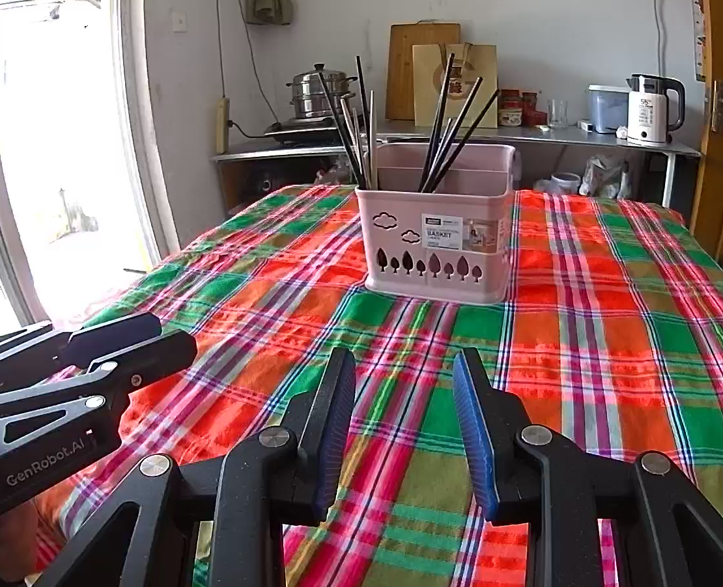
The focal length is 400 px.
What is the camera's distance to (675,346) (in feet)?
0.878

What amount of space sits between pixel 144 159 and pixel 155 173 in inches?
2.87

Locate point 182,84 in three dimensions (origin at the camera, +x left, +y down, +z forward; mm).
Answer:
(711, -778, 1277)

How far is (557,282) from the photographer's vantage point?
1.276 feet

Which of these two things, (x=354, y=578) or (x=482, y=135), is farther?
(x=482, y=135)

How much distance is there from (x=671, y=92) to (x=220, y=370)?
1425 millimetres

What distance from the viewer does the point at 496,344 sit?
322mm

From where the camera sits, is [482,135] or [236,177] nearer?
[482,135]

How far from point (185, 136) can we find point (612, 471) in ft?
5.355

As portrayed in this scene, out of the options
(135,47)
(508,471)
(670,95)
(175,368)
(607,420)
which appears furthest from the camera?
(135,47)

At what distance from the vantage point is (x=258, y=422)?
0.278 m

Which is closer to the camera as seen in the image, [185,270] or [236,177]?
[185,270]

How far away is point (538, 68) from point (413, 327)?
1.531 meters

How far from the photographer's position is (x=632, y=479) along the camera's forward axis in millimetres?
61

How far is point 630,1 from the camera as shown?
1029mm

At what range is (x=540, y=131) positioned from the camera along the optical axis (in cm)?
123.6

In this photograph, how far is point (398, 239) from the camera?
38.7 centimetres

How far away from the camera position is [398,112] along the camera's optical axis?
159.8 centimetres

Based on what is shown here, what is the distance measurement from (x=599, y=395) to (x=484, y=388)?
21.5cm

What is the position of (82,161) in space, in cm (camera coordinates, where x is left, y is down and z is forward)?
(230.1, -99.1, 254.6)

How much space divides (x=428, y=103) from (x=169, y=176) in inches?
39.92

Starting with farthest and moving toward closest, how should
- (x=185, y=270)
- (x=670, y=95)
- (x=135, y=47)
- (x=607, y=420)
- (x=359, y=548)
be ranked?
(x=135, y=47) → (x=670, y=95) → (x=185, y=270) → (x=607, y=420) → (x=359, y=548)

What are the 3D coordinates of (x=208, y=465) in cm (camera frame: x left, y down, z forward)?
(3.4, 3.8, 7.7)
